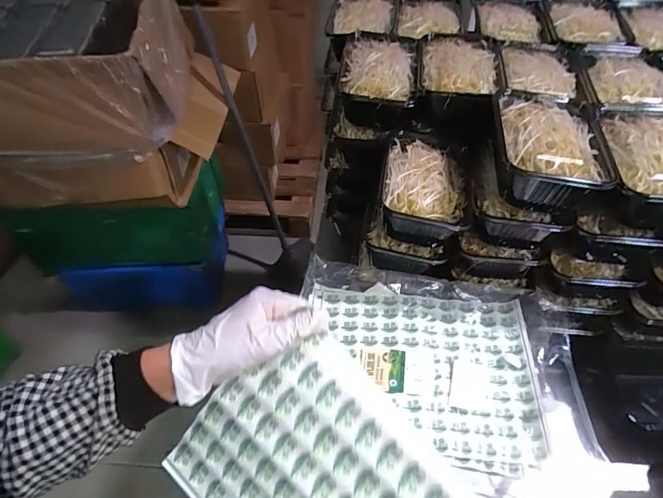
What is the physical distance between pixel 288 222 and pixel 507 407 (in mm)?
1434

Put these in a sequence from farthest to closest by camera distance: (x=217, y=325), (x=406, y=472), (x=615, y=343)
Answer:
(x=615, y=343) → (x=217, y=325) → (x=406, y=472)

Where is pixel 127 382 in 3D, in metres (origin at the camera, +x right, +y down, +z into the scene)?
(-0.170, 0.111, 0.354)

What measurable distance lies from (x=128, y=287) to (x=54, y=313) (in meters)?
0.406

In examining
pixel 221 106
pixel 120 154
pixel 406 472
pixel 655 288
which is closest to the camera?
pixel 406 472

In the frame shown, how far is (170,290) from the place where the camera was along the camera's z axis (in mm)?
1616

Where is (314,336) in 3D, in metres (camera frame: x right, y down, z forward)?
(-0.014, 0.073, 0.357)

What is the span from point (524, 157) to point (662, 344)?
383 mm

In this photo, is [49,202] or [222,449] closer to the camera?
[222,449]

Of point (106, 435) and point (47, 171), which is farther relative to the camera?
point (47, 171)

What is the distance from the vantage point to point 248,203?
6.012ft

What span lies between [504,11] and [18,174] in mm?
1147

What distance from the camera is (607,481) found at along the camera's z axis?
54.5 cm

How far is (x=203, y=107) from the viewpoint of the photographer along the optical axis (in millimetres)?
1226

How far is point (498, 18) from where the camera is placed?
2.500 ft

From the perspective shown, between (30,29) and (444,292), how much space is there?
3.990 feet

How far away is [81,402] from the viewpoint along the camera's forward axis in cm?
33.9

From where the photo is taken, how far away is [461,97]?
601mm

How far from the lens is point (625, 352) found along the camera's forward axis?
0.635m

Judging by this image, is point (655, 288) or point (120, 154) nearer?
point (655, 288)

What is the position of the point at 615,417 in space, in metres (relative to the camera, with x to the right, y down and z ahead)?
(0.403, 0.239, 0.603)

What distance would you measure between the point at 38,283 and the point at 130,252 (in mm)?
533

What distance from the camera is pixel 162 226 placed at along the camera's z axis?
1372mm
